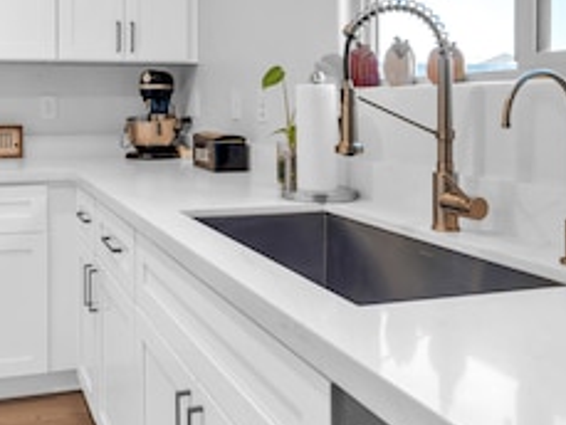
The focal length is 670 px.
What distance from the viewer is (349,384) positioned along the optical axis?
2.53 feet

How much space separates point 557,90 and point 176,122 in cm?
200

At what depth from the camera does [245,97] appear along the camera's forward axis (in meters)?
2.73

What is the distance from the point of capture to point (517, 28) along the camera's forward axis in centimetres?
158

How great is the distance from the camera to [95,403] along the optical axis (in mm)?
2333

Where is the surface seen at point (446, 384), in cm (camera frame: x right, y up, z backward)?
(14, -15, -70)

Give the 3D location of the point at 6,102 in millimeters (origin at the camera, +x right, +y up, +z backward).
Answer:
(-1344, 529, -3048)

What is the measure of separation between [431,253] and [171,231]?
1.69 feet

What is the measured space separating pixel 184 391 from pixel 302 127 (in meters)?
0.77

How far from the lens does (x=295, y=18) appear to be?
2.32m

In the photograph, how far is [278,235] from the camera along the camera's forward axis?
175 centimetres

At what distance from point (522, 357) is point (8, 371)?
7.51 feet

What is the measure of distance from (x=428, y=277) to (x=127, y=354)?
0.84 meters

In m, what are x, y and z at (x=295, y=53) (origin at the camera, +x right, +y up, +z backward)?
(0.03, 0.56, -2.34)

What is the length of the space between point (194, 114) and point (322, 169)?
61.0 inches

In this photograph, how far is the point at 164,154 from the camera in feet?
9.84

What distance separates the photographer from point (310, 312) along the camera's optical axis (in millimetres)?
897

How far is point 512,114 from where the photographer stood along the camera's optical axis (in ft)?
4.93
